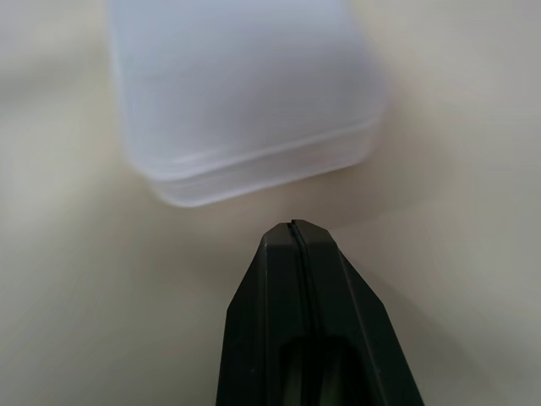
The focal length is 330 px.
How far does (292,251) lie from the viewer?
0.231ft

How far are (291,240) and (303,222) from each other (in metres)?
0.01

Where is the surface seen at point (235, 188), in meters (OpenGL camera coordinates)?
(-0.010, 0.005, -0.106)

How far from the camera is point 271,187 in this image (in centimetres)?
10.7

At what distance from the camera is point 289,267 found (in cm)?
6.7

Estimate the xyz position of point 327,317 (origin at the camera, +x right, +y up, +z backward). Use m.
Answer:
(0.011, -0.020, -0.058)

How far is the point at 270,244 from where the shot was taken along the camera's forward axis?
7.3 cm

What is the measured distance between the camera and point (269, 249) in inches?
2.80

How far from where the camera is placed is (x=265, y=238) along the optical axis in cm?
7.8

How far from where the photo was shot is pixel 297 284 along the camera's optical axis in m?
0.06

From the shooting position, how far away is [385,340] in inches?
2.28

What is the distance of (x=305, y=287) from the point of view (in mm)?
64

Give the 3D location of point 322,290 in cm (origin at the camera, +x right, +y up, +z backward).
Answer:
(1.0, -1.6, -6.2)
